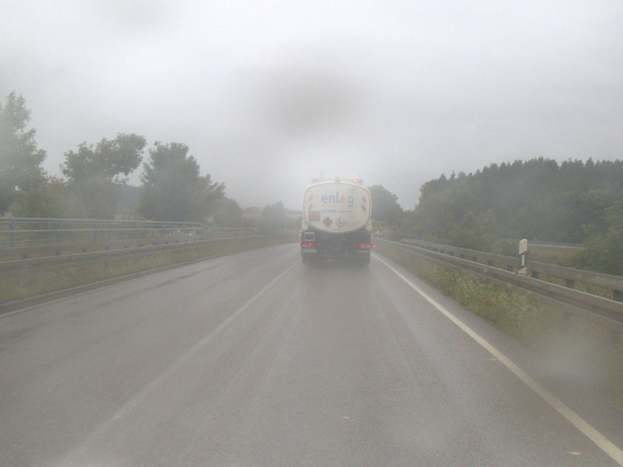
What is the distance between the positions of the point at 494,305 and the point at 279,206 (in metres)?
14.8

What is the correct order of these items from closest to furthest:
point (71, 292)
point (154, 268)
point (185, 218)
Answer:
point (71, 292) → point (154, 268) → point (185, 218)

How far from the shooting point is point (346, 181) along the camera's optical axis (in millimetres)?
27234

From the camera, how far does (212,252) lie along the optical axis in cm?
3682

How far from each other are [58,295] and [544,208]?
9833 millimetres

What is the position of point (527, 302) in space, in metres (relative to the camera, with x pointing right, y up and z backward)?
(3.31, -1.01, -12.10)

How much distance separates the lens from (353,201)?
27297 millimetres

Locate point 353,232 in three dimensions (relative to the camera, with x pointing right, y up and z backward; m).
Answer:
(1.44, 0.05, -27.34)

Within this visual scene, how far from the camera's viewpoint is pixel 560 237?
1289cm

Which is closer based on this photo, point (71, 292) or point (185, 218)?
point (71, 292)

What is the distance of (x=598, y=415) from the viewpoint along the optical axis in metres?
6.27

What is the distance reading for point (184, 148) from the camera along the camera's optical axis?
61339 mm

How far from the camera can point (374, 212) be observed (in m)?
27.3

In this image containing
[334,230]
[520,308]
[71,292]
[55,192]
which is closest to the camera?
[520,308]

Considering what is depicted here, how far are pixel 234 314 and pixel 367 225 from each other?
14.4 meters

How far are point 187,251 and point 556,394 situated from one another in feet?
86.3

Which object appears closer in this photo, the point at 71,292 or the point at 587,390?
the point at 587,390

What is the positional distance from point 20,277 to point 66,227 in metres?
19.1

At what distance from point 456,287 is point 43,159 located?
19.8m

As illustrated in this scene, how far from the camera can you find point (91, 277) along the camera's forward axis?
19.1 meters

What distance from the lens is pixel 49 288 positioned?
53.7ft

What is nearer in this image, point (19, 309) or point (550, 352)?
point (550, 352)

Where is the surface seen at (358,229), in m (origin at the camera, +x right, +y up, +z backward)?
(1.62, 0.14, -27.44)
